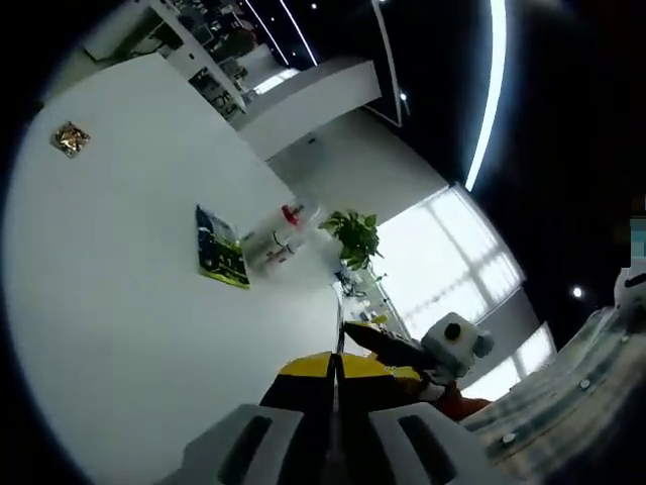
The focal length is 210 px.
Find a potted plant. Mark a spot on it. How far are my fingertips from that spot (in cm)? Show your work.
Where the fingertips would meet: pixel (328, 337), depth ≈ 12.4 cm
Potted plant: pixel (353, 234), depth ≈ 120.5 cm
Forward = object depth − fingertip depth = 120.5 − 12.4 = 108.1 cm
Right of the fingertips ≈ 12.2 cm
Down from the fingertips ≈ -16.3 cm
Distance = √(forward² + right² + down²) = √(108.1² + 12.2² + (-16.3)²) = 110.0 cm
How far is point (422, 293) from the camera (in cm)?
243.6
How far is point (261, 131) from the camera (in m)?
2.445
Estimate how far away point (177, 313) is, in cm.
19.0
